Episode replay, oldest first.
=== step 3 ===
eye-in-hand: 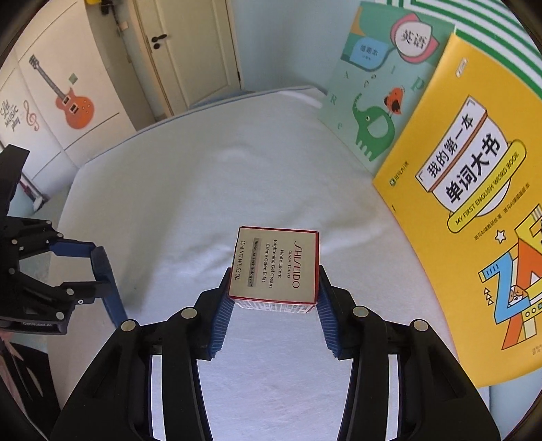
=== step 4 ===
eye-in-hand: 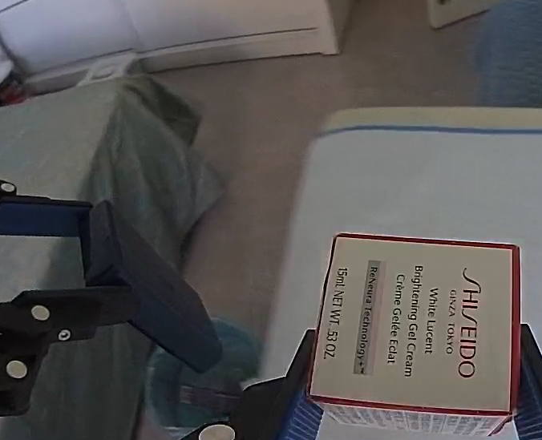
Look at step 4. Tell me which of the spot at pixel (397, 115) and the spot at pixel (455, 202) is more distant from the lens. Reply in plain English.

Looks like the spot at pixel (397, 115).

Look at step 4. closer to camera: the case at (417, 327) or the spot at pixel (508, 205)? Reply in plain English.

That's the case at (417, 327).

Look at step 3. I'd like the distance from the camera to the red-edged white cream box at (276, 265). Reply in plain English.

The depth is 104 mm.

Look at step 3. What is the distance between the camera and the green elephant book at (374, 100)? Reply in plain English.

It's about 238 mm away.

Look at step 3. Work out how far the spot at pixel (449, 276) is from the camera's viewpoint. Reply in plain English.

About 161 mm from the camera.

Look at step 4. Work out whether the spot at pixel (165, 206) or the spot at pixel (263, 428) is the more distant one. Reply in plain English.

The spot at pixel (165, 206) is the more distant one.

